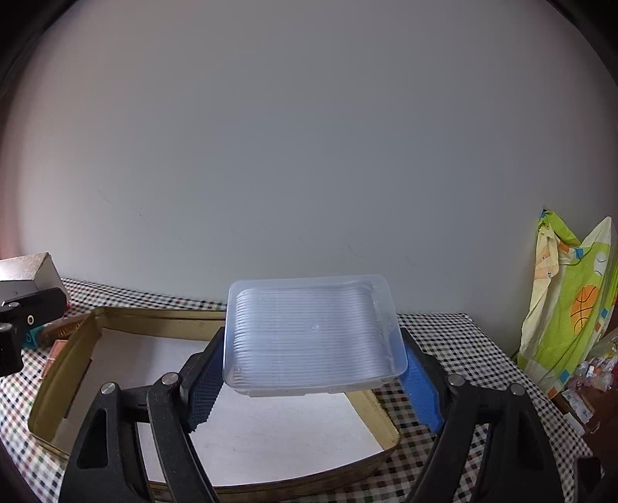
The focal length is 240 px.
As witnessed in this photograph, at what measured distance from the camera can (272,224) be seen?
343 mm

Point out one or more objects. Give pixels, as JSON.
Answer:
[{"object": "green patterned cloth", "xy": [572, 298]}, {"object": "clear ribbed plastic box", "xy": [313, 335]}]

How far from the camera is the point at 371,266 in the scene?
384 mm

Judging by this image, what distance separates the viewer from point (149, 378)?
0.19 meters

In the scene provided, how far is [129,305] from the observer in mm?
297

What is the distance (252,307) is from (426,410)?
83 millimetres

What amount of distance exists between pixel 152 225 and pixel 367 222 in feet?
1.13

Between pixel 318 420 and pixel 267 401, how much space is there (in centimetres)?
5.1

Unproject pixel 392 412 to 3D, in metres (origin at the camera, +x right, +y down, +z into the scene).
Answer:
(0.089, 0.157, 0.210)

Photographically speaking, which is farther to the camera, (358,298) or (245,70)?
(245,70)

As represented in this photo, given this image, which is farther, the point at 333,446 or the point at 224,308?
the point at 224,308

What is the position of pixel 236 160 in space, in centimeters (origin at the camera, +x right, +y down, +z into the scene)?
(-10.4, -15.1, 30.5)

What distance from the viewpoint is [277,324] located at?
0.320 feet

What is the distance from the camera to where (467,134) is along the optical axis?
31.3 centimetres

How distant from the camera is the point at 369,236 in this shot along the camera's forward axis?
14.41 inches

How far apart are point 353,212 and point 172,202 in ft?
0.92

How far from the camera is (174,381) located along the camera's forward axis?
6.5 centimetres

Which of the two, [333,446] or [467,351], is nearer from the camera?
[333,446]
